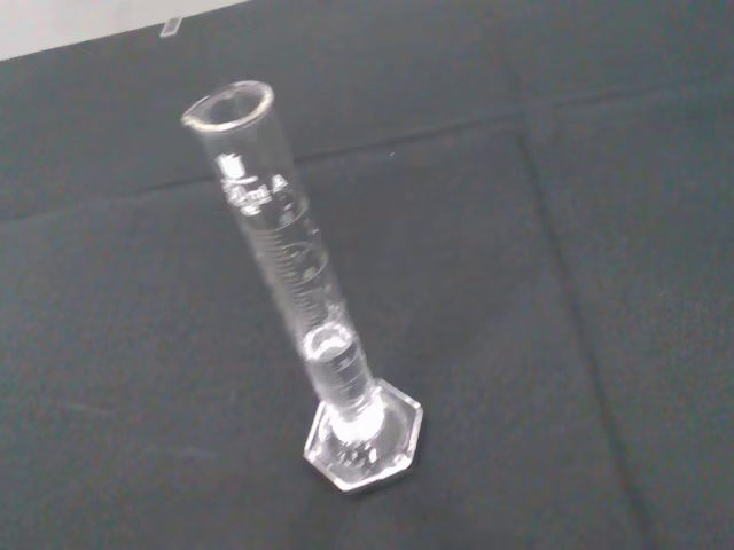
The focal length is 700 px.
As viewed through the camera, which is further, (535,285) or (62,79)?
(62,79)

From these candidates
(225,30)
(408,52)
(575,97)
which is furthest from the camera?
(225,30)

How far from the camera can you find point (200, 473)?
1.209 ft

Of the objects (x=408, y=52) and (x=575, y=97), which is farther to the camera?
(x=408, y=52)

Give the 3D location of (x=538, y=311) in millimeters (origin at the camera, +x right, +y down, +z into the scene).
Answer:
(95, 20, 394)

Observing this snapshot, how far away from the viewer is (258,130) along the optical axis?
22.3cm

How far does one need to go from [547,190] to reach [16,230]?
16.45 inches

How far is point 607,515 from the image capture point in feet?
1.007

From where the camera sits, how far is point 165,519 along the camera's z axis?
1.160 feet

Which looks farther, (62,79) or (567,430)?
(62,79)

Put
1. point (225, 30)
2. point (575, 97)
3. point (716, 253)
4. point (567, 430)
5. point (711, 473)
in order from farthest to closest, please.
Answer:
point (225, 30)
point (575, 97)
point (716, 253)
point (567, 430)
point (711, 473)

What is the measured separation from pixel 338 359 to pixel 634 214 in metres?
0.229

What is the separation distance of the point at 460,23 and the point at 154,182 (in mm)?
314

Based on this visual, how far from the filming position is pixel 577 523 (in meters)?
0.307

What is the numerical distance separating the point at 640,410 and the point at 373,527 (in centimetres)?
13.9

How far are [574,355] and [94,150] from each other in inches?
18.57

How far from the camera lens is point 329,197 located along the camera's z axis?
51.1 cm

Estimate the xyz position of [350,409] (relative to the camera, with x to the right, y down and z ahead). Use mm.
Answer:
(-9, 62, 327)

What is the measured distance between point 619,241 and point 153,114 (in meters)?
0.448

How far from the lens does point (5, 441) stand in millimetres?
415

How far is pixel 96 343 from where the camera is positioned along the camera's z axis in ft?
1.498

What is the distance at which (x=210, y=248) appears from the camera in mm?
500

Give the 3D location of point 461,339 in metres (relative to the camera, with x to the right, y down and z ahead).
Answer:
(0.051, 0.036, 0.392)
